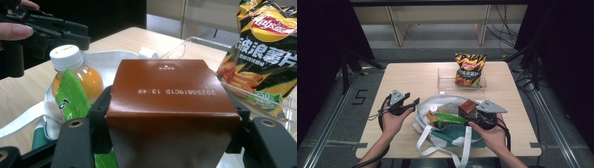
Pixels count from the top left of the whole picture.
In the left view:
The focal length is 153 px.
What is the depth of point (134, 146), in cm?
7.5
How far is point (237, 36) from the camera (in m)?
2.16
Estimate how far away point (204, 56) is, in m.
0.47
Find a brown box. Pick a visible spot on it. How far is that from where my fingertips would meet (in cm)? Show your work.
Where the fingertips would meet: pixel (160, 93), depth ≈ 11.2 cm
Brown box: pixel (171, 101), depth ≈ 7.0 cm
Forward = object depth - fingertip depth = 7.0 - 11.2 = -4.2 cm
Right of the fingertips ≈ 0.2 cm
Down from the fingertips ≈ 0.1 cm
Straight-line distance = √(forward² + right² + down²) = √((-4.2)² + 0.2² + 0.1²) = 4.2 cm
